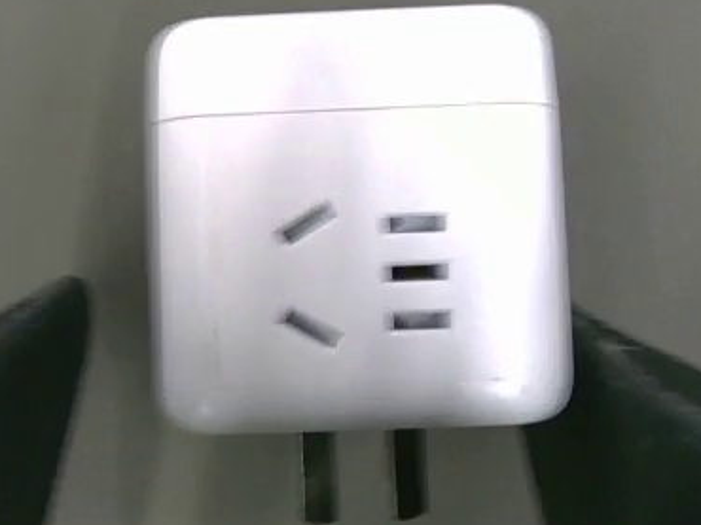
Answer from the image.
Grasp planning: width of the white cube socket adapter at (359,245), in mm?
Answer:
55mm
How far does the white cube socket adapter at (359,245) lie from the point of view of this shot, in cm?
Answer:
9.6cm
